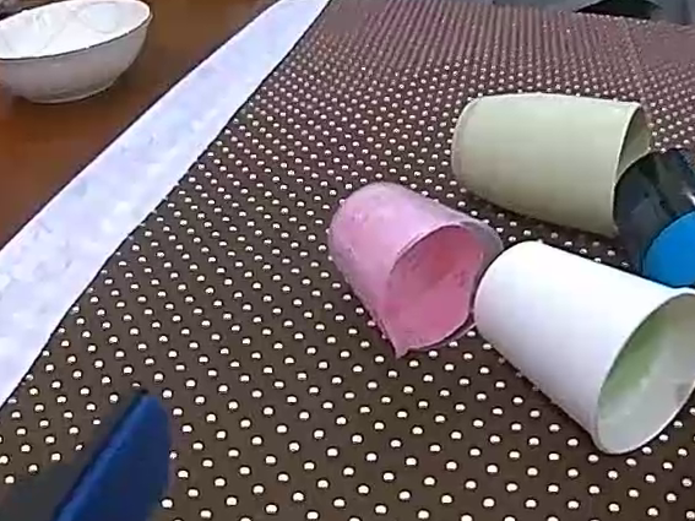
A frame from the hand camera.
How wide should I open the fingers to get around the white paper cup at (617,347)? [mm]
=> 60mm
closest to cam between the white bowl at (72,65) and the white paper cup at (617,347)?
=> The nearer one is the white paper cup.
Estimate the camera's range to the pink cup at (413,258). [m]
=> That's 0.34m.
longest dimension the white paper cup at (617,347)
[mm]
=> 102mm.
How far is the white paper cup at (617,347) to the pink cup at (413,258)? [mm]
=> I'd say 110mm.
